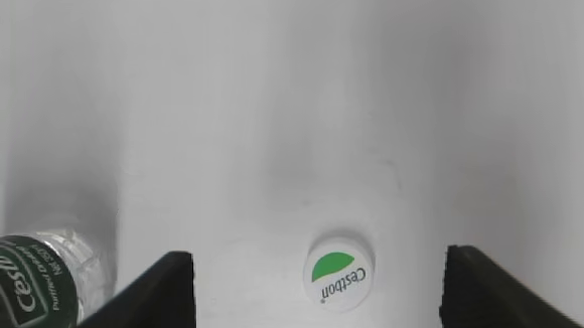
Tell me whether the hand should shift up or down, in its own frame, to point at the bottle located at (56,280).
down
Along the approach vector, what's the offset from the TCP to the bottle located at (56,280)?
2.4 inches
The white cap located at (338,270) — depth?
7.9 inches
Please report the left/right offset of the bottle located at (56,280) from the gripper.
3.9 inches left
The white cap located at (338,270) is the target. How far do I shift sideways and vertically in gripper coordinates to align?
0.4 inches right, then 1.7 inches down
